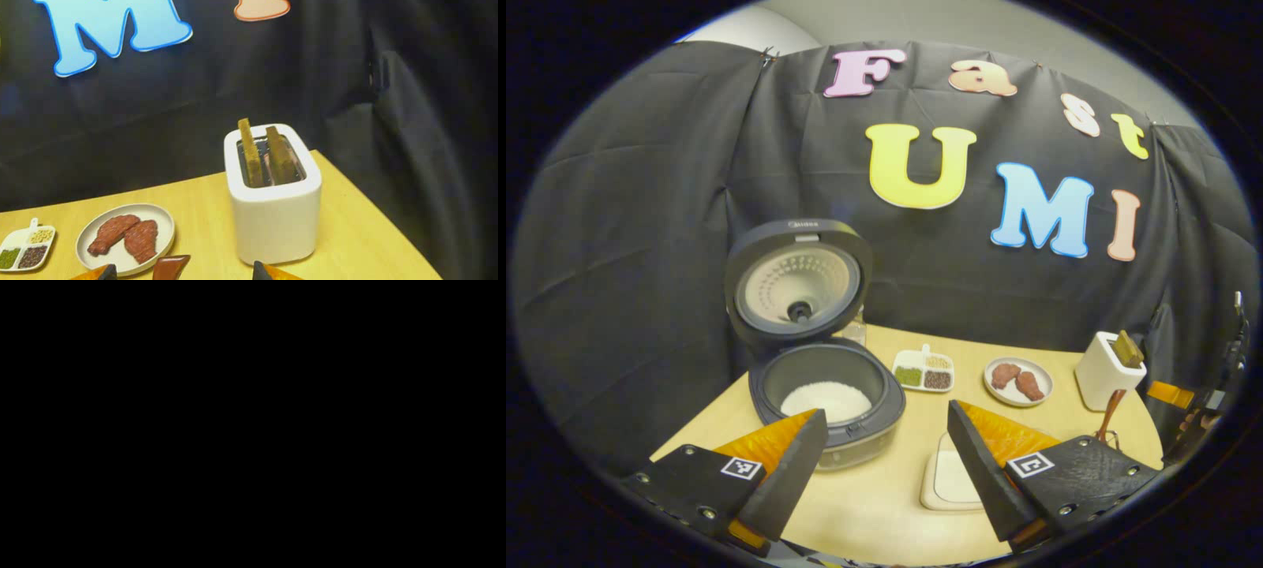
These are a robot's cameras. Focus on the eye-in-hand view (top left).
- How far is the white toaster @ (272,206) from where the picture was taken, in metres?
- Around 0.326 metres.
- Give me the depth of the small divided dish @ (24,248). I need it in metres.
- Its depth is about 0.400 metres.
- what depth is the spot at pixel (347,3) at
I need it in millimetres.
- I'd say 695 millimetres.
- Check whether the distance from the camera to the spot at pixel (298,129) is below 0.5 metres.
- No
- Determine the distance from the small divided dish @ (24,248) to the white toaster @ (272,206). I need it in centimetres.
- Looks like 53.0 centimetres.
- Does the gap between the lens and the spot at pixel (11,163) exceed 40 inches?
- No
